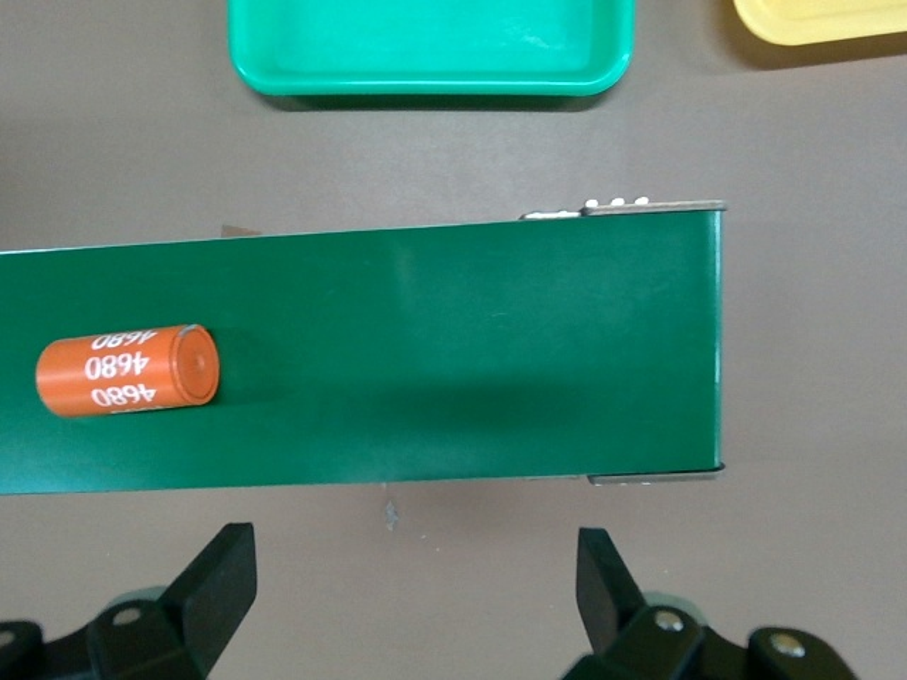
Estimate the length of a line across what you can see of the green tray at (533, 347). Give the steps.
Real span: about 14.5 cm
Edge pixels: (356, 233), (364, 481)
Span in pixels = sqrt((364 - 356)^2 + (481 - 233)^2) = 248 px
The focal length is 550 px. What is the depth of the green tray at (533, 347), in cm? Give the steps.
Distance = focal length * real span / span in pixels = 550 * 14.5 / 248 = 32.2 cm
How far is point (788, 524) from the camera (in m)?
0.390
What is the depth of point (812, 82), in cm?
35.3
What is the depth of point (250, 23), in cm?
34.8
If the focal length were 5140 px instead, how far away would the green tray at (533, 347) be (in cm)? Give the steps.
Distance = focal length * real span / span in pixels = 5140 * 14.5 / 248 = 300.5 cm
